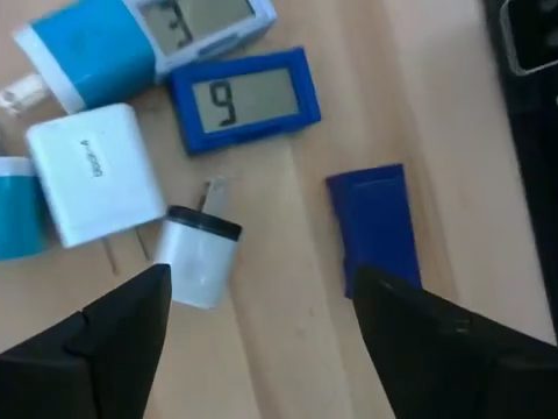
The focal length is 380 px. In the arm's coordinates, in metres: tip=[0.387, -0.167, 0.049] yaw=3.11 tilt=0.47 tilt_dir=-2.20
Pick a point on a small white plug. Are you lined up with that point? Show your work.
Small white plug: at (198, 251)
Going straight down, the gripper lands at: (234, 267)
Offset right in the picture ≈ -0.014 m
Offset up in the picture ≈ 0.006 m
Picture right, in the arm's axes = (cos(yaw), sin(yaw)) = (cos(3.11), sin(3.11)) = (-1.000, 0.032)
Picture up, in the arm's axes = (-sin(yaw), cos(yaw)) = (-0.032, -1.000)
Move = offset right · picture right + offset up · picture up = -0.014 · (-1.000, 0.032) + 0.006 · (-0.032, -1.000) = (0.014, -0.006) m
New position = tip + move = (0.387, -0.167) + (0.014, -0.006) = (0.401, -0.173) m
Distance to move = √(0.014² + (-0.006)²) = 0.015 m
Lined up (within 0.02 m)? 0.015 < 0.02, so yes
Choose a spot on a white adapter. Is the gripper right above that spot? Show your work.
White adapter: at (93, 175)
Going straight down, the gripper lands at: (234, 267)
Offset right in the picture ≈ -0.050 m
Offset up in the picture ≈ 0.033 m
Picture right, in the arm's axes = (cos(yaw), sin(yaw)) = (cos(3.11), sin(3.11)) = (-1.000, 0.032)
Picture up, in the arm's axes = (-sin(yaw), cos(yaw)) = (-0.032, -1.000)
Move = offset right · picture right + offset up · picture up = -0.050 · (-1.000, 0.032) + 0.033 · (-0.032, -1.000) = (0.049, -0.035) m
New position = tip + move = (0.387, -0.167) + (0.049, -0.035) = (0.436, -0.202) m
Distance to move = √(0.049² + (-0.035)²) = 0.060 m
Lined up (within 0.02 m)? 0.060 ≥ 0.02, so no
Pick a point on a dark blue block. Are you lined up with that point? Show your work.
Dark blue block: at (379, 221)
Going straight down, the gripper lands at: (234, 267)
Offset right in the picture ≈ 0.077 m
Offset up in the picture ≈ 0.016 m
Picture right, in the arm's axes = (cos(yaw), sin(yaw)) = (cos(3.11), sin(3.11)) = (-1.000, 0.032)
Picture up, in the arm's axes = (-sin(yaw), cos(yaw)) = (-0.032, -1.000)
Move = offset right · picture right + offset up · picture up = 0.077 · (-1.000, 0.032) + 0.016 · (-0.032, -1.000) = (-0.078, -0.014) m
New position = tip + move = (0.387, -0.167) + (-0.078, -0.014) = (0.309, -0.181) m
Distance to move = √((-0.078)² + (-0.014)²) = 0.079 m
Lined up (within 0.02 m)? 0.079 ≥ 0.02, so no
